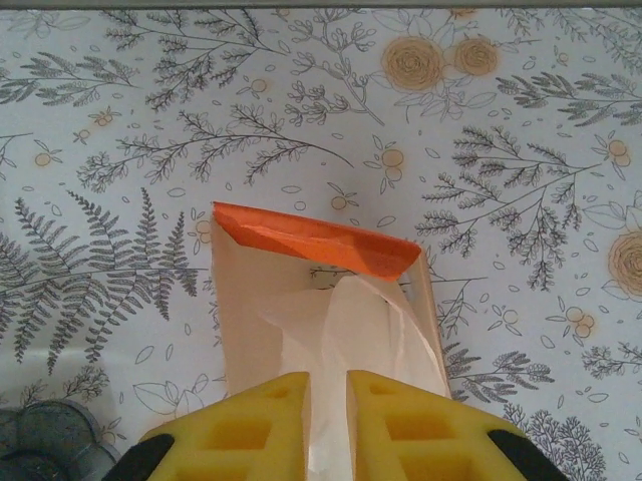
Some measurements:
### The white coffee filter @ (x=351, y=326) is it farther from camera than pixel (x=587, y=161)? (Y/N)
N

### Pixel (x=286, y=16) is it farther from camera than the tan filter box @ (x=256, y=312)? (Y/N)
Y

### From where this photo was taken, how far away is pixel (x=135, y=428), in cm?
Around 20.5 cm

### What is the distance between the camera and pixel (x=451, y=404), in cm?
Around 7.2 cm

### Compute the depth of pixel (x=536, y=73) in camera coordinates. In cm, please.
Around 24.8 cm

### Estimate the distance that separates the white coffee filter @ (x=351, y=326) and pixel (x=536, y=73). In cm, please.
Around 19.9 cm

